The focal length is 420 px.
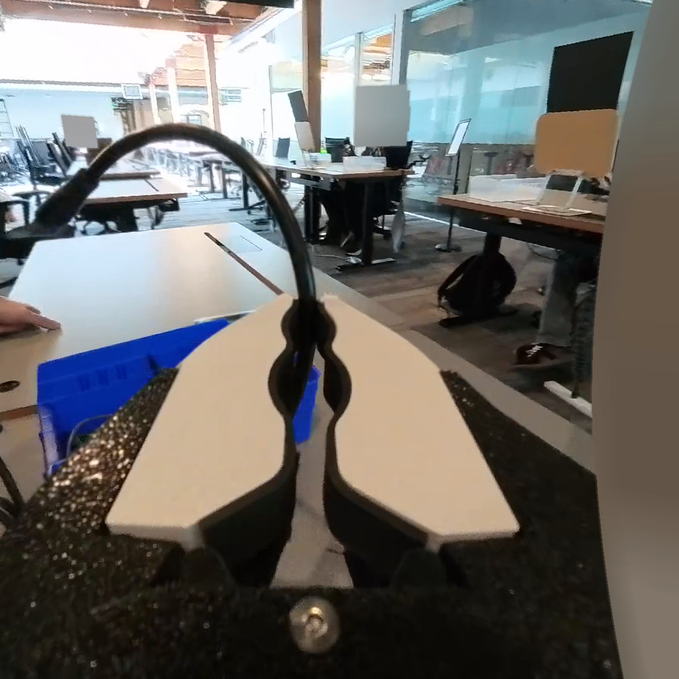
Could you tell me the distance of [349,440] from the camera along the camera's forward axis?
0.079m

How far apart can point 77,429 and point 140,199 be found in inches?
94.48

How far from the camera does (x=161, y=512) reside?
0.064m

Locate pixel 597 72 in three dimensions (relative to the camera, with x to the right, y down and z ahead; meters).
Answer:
(0.918, -0.963, 1.576)

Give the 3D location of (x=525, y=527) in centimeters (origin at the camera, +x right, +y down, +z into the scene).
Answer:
(2.8, 2.9, 6.7)

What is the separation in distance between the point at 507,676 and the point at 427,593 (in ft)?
0.036

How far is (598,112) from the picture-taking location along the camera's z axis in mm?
1588

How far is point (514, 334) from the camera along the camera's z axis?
8.288ft

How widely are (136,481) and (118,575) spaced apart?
0.051ft

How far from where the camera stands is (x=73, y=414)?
526 mm

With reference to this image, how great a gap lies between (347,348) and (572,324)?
221.0 centimetres

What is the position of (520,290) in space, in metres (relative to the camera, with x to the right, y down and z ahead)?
(1.297, -0.358, 3.176)

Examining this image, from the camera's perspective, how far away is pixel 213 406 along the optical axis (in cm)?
8.4

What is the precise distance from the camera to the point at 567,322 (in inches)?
80.69

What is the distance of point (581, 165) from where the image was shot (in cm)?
171.2

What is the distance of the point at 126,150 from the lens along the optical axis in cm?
13.5
